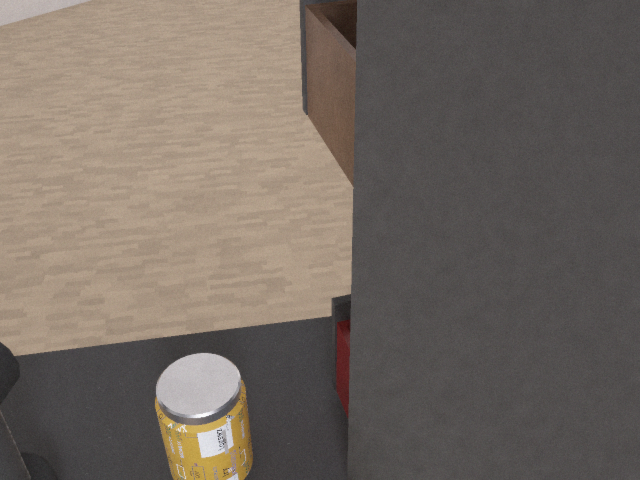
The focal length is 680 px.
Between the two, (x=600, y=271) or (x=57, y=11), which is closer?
(x=600, y=271)

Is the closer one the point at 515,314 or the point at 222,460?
the point at 515,314

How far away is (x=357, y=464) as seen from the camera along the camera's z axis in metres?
0.652

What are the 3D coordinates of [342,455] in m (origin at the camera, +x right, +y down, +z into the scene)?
(0.025, 0.235, 0.747)

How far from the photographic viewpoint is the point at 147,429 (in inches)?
30.61

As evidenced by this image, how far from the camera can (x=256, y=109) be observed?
2.896 meters

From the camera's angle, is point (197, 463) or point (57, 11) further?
point (57, 11)

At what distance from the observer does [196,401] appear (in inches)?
25.39

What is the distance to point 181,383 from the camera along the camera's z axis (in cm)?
66.3

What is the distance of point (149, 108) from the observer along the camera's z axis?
2915 millimetres

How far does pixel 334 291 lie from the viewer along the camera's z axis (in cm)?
196.0

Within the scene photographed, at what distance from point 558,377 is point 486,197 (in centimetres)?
8.2

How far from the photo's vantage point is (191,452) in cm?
65.9

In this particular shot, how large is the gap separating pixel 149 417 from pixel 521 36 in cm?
66.5

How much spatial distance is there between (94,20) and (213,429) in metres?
3.643

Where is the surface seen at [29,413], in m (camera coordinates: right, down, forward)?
(-0.339, 0.203, 0.798)

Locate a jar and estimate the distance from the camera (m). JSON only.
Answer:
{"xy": [204, 419], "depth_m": 0.636}

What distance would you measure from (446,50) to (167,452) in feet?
1.726
